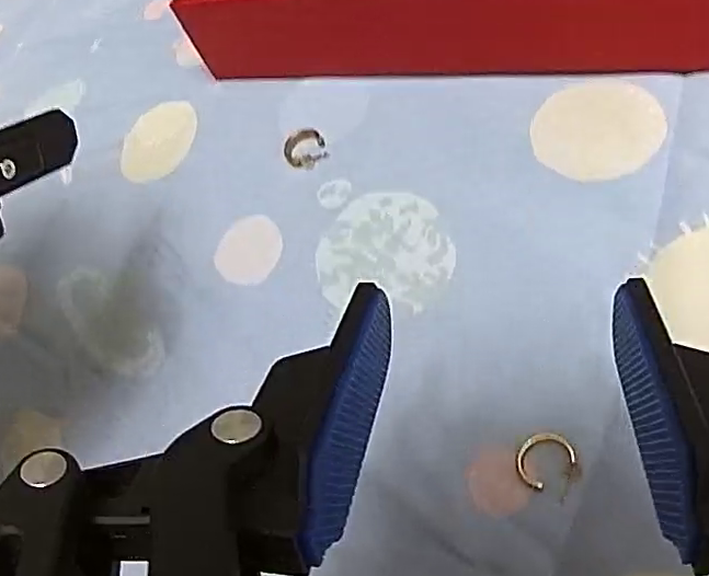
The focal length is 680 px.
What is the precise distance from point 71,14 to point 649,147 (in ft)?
1.259

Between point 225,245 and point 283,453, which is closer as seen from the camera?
point 283,453

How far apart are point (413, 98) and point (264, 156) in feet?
0.222

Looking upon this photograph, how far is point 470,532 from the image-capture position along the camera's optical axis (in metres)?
0.184

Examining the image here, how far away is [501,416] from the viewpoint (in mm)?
197

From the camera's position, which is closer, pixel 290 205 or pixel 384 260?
pixel 384 260

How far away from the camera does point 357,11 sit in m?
0.247

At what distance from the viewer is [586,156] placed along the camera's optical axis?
8.91 inches

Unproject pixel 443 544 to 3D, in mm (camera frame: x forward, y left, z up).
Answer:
(185, -22, -75)

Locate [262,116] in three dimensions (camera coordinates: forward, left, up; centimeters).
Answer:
(29.3, 4.2, 7.4)

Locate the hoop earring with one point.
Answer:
(307,150)

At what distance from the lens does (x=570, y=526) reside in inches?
6.87

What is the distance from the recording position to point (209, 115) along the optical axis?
0.306 metres

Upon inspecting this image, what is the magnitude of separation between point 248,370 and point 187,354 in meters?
0.027

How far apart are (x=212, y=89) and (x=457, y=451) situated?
210 mm

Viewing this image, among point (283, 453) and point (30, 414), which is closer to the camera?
point (283, 453)

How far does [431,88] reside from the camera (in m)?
0.267

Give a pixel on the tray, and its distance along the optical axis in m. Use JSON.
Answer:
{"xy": [466, 35], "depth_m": 0.243}

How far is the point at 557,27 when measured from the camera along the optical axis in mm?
225
